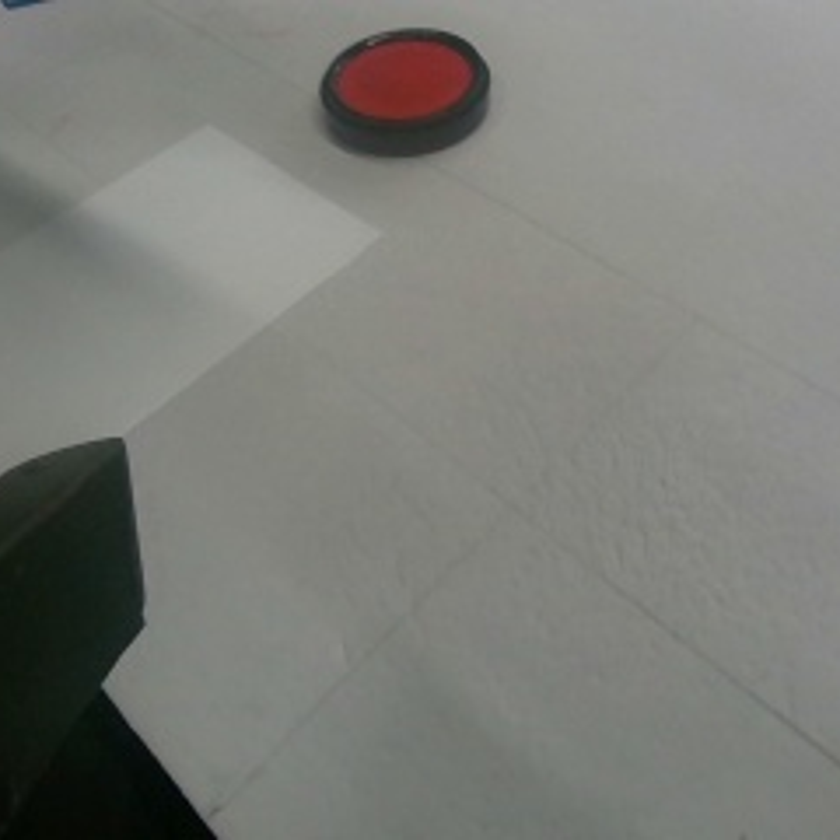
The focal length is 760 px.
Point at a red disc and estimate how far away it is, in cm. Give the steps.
Location: (404, 78)
Edge pixels: (337, 80), (470, 80)
Apparent span = 470 - 337 = 133 px
Real span: about 5.4 cm
Depth = focal length * real span / apparent span = 760 * 5.4 / 133 = 30.9 cm
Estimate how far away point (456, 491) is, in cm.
21.8
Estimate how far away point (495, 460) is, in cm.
22.3
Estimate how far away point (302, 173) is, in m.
0.298
